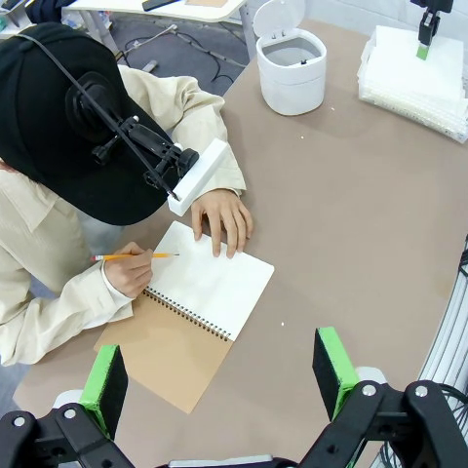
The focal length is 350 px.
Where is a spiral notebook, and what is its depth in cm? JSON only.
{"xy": [197, 304], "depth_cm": 58.8}
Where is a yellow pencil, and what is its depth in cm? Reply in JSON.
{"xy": [121, 255], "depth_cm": 56.9}
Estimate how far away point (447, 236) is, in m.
0.523
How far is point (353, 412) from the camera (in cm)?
8.1
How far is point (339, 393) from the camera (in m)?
0.098
